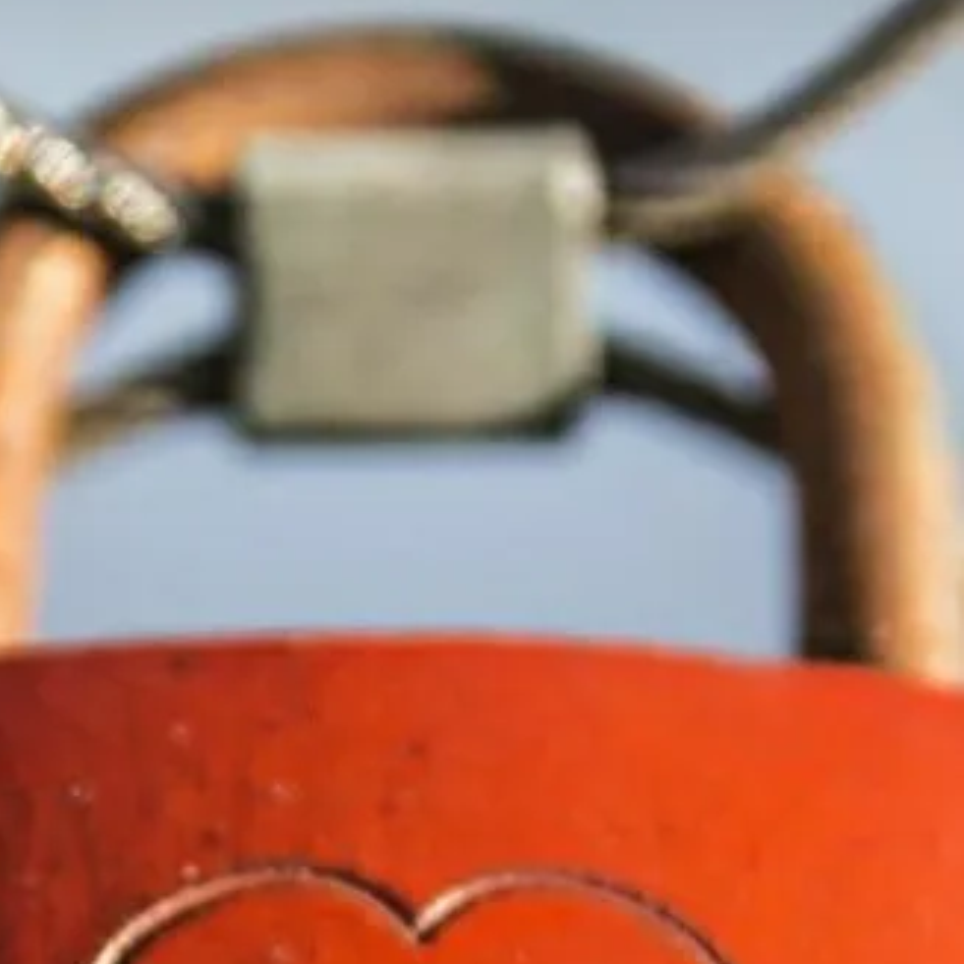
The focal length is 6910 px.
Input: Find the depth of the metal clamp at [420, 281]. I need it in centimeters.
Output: Approximately 23.7 centimeters
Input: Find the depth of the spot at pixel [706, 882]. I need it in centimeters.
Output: Approximately 20.4 centimeters
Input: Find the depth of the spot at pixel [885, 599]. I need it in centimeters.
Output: Approximately 23.3 centimeters
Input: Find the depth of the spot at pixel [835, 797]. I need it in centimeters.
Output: Approximately 20.7 centimeters
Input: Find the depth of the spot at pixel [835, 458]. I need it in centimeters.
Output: Approximately 23.7 centimeters
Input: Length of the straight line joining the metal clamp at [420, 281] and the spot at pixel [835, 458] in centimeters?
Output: Approximately 1.5 centimeters
